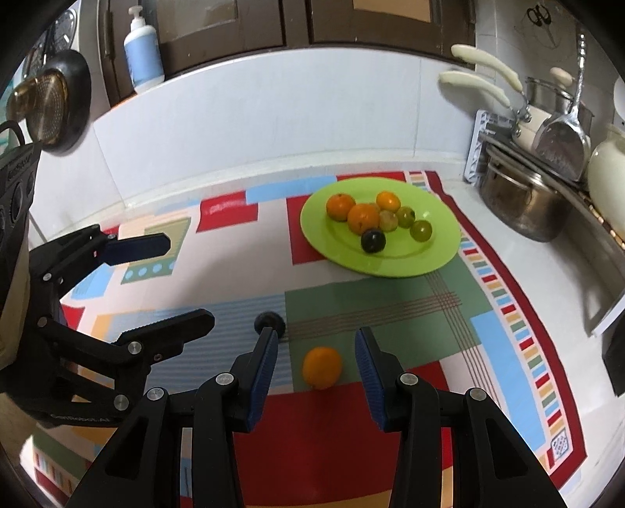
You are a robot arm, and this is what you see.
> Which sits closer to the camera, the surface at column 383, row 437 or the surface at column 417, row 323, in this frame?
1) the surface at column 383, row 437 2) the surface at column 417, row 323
1)
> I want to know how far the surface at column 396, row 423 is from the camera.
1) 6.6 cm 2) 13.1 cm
1)
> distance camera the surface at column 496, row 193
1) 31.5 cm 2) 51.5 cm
1)
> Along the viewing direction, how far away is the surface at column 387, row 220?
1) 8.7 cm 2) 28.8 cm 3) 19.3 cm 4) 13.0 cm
2)
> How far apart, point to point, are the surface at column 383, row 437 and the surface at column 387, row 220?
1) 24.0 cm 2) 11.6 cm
1)
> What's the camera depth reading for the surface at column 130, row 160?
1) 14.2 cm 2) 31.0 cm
2)
